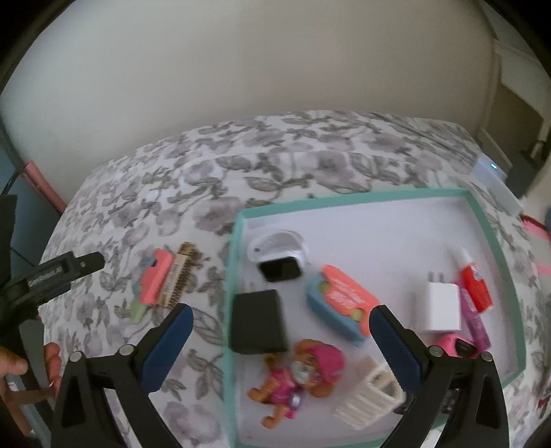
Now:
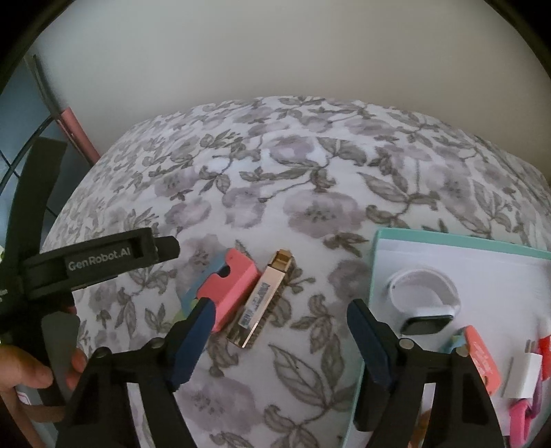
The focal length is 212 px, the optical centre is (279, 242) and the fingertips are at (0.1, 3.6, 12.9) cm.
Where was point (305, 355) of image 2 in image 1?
[206, 308]
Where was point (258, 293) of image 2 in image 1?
[172, 271]
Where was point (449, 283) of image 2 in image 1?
[296, 235]
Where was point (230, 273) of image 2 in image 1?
[157, 264]
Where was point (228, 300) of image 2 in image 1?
[156, 280]
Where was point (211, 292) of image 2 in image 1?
[147, 278]
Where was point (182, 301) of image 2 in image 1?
[133, 289]
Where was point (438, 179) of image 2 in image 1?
[312, 162]
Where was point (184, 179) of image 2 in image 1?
[131, 211]
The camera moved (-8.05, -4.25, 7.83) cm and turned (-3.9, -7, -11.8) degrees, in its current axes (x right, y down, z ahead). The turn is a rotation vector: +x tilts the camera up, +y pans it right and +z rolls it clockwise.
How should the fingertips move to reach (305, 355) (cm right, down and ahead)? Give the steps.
In image 1: (206, 308)
Lens distortion: too large to triangulate
Estimated depth ≈ 14.1 cm
Right of the camera ≈ 1.9 cm
Down from the camera ≈ 8.3 cm
Offset = (right, down, depth) − fingertips = (1.9, 8.3, 14.1) − (0.1, 3.6, 12.9) = (1.8, 4.7, 1.2) cm
Would closing now pinch that exact spot? no
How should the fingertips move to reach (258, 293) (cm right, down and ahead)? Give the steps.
In image 1: (172, 271)
Lens distortion: too large to triangulate
Estimated depth ≈ 15.2 cm
Right of the camera = (x − centre x) × depth ÷ focal length = (258 − 279) × 15.2 ÷ 212 = -1.5 cm
Down from the camera = (y − centre y) × depth ÷ focal length = (293 − 242) × 15.2 ÷ 212 = 3.7 cm
Offset = (right, down, depth) − fingertips = (-1.5, 3.7, 15.2) − (0.1, 3.6, 12.9) = (-1.6, 0.1, 2.3) cm
Would closing now pinch that exact spot? no
